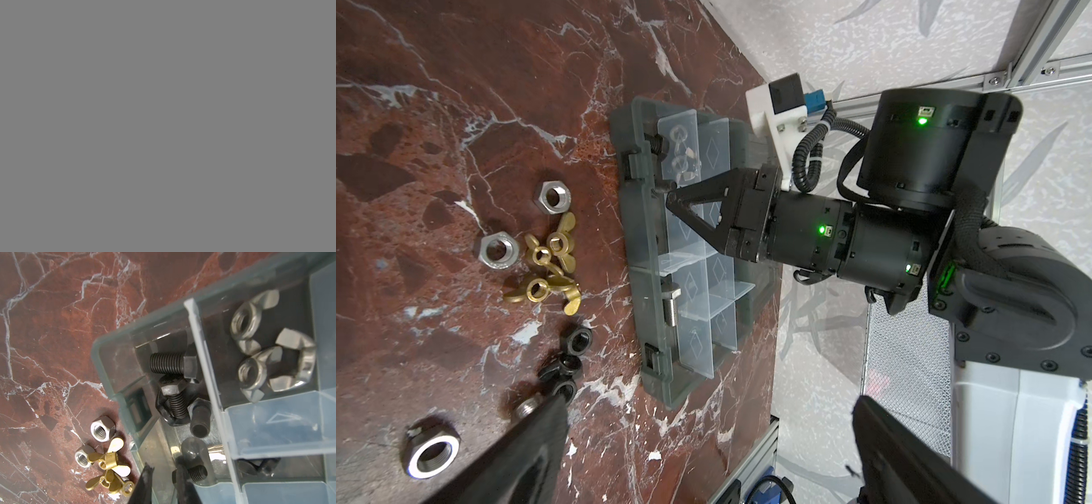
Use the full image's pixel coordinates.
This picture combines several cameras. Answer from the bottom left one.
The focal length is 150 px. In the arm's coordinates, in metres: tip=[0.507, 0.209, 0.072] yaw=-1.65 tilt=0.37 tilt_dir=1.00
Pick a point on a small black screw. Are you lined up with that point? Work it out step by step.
Small black screw: pixel (195, 471)
Where the gripper would land: (179, 426)
Gap right in the picture ≈ 0.018 m
Gap up in the picture ≈ -0.040 m
Picture right, in the arm's axes = (cos(yaw), sin(yaw)) = (cos(-1.65), sin(-1.65)) = (-0.079, -0.997)
Picture up, in the arm's axes = (-sin(yaw), cos(yaw)) = (0.997, -0.079)
Move = gap right · picture right + gap up · picture up = 0.018 · (-0.079, -0.997) + (-0.040) · (0.997, -0.079) = (-0.041, -0.015) m
Goal = tip + move = (0.507, 0.209) + (-0.041, -0.015) = (0.466, 0.194) m
Distance to move = √((-0.041)² + (-0.015)²) = 0.044 m
Lined up (within 0.02 m)? 0.044 ≥ 0.02, so no
